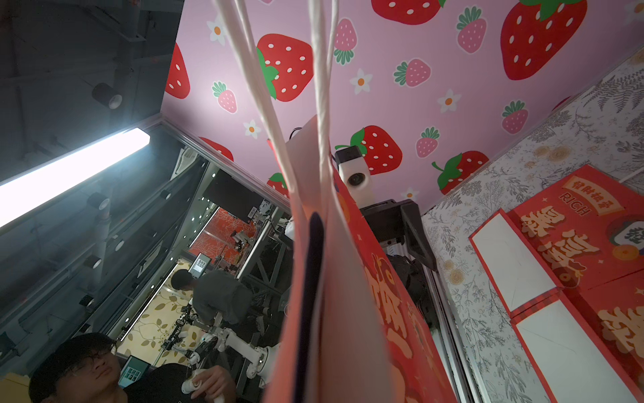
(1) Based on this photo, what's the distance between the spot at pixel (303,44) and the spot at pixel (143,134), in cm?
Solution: Approximately 53.4 cm
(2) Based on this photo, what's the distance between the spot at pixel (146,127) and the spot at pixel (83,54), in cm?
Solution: Approximately 213.8 cm
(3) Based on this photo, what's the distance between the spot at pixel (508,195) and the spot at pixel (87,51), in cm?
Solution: Approximately 306.4 cm
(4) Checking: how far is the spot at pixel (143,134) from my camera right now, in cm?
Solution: Approximately 67.6 cm
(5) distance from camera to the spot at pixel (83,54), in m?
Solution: Approximately 1.925 m
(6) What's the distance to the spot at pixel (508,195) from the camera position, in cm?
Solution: Approximately 57.4 cm
